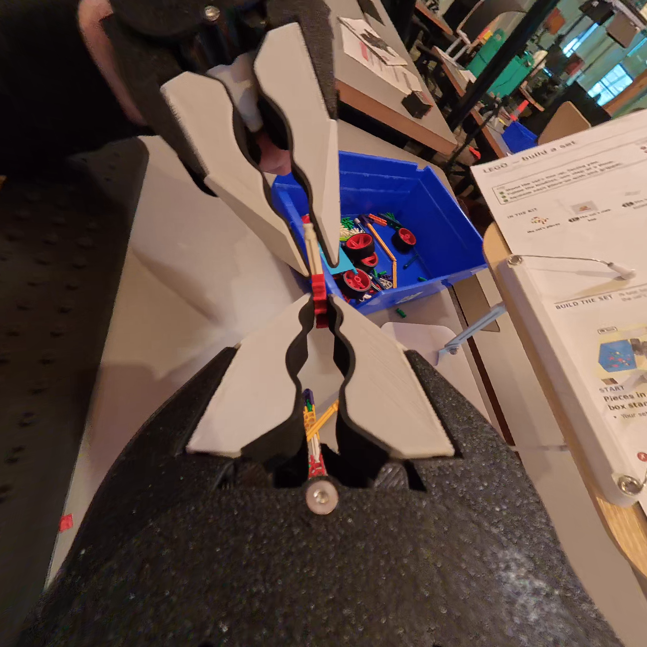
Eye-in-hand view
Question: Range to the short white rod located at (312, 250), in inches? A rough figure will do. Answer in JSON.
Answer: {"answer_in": 5}

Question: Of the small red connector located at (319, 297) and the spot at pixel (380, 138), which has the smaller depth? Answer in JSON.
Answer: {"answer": "small red connector located at (319, 297)"}

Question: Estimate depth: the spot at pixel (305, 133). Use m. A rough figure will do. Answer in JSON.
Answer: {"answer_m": 0.12}

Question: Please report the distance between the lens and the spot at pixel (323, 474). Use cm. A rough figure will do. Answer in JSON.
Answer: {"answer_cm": 25}

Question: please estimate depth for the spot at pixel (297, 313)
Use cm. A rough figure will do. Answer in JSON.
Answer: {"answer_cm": 11}

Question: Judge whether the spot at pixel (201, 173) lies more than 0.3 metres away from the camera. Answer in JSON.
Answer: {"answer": false}

